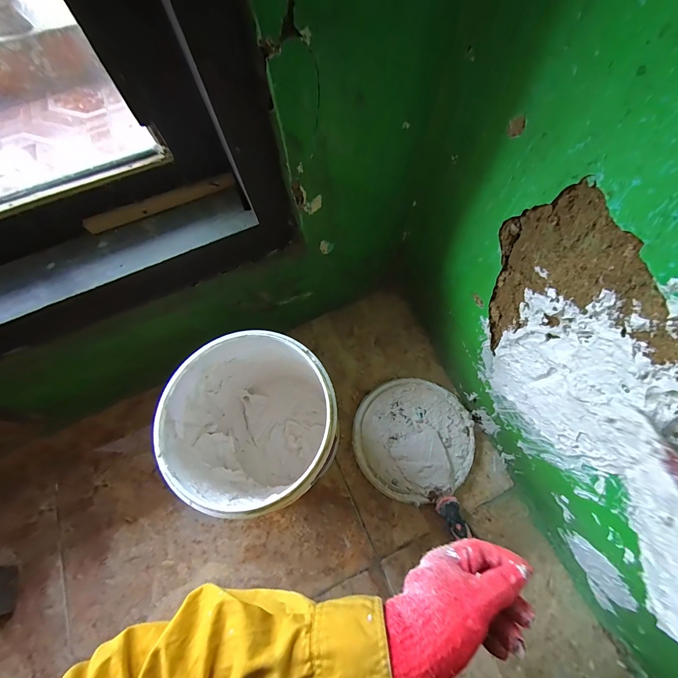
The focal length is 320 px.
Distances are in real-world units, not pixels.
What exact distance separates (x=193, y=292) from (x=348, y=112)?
27.1 centimetres

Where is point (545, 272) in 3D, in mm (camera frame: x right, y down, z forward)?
(185, -59, 288)

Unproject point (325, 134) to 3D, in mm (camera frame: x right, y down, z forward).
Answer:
(-12, -178, 279)

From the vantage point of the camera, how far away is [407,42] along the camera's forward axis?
0.255 metres

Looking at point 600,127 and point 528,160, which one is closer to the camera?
point 600,127

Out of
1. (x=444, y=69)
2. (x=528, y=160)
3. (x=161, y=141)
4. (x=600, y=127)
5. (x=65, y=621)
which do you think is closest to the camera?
(x=600, y=127)

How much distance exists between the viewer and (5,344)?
354mm

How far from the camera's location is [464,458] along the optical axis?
1.527ft

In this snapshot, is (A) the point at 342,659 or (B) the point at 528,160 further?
(B) the point at 528,160

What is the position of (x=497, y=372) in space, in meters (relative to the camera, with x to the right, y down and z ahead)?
(0.205, 0.044, 0.414)

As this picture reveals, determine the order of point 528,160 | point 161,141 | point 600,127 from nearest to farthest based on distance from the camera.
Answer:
point 600,127 < point 528,160 < point 161,141

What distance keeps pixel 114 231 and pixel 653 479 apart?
1.769 feet

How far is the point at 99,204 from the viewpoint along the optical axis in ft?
1.148

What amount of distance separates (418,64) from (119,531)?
0.669 metres

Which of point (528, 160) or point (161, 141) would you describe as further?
point (161, 141)

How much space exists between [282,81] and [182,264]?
220 millimetres

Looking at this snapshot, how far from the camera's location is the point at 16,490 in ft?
1.602

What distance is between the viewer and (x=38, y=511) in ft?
1.561

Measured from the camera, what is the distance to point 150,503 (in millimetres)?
475

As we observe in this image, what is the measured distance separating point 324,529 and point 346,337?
0.294m

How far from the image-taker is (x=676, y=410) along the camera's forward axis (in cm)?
22.8

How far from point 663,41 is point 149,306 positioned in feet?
1.559

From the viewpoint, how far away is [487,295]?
1.214 feet
